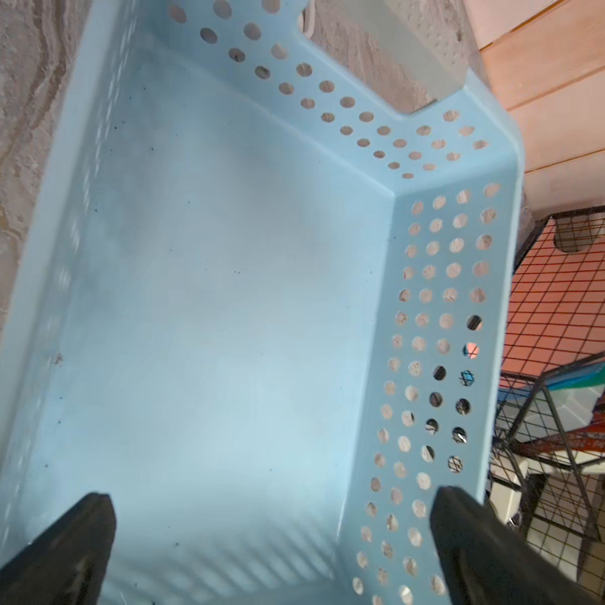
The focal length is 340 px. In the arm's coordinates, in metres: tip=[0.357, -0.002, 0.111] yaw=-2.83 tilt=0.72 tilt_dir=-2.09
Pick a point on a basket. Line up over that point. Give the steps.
Basket: pixel (246, 368)
Spot straight below the gripper: (173, 414)
Gap right in the picture ≈ 0.043 m
Gap up in the picture ≈ 0.018 m
Picture right, in the arm's axes = (cos(yaw), sin(yaw)) = (cos(-2.83), sin(-2.83)) = (-0.952, -0.307)
Picture up, in the arm's axes = (-sin(yaw), cos(yaw)) = (0.307, -0.952)
Move = gap right × picture right + gap up × picture up = 0.043 × (-0.952, -0.307) + 0.018 × (0.307, -0.952) = (-0.035, -0.030) m
New position = tip + move = (0.357, -0.002) + (-0.035, -0.030) = (0.322, -0.032) m
Distance to move = √((-0.035)² + (-0.030)²) = 0.046 m
Lined up before the move (within 0.02 m)? 0.046 ≥ 0.02, so no
